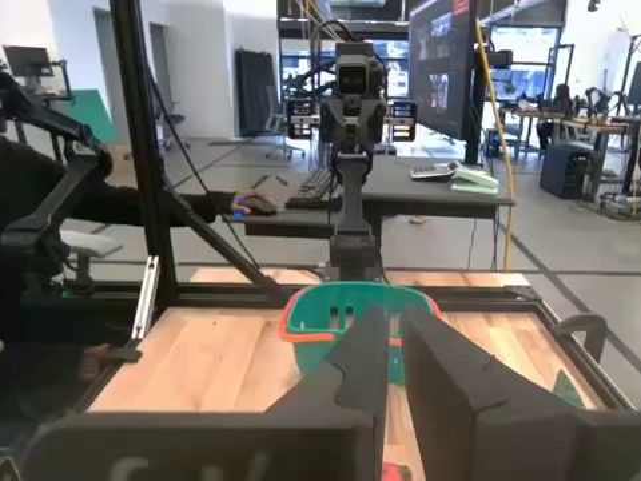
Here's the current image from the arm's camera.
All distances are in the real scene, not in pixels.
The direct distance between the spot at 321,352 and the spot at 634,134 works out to 4.2 meters.
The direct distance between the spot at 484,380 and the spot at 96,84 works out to 5.7 meters.
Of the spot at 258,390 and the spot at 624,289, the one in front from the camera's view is the spot at 258,390.
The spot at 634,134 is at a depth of 3.6 meters.
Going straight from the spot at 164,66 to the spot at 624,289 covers 5.5 meters.
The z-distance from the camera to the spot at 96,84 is 4.9 meters.
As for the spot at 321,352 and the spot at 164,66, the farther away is the spot at 164,66.
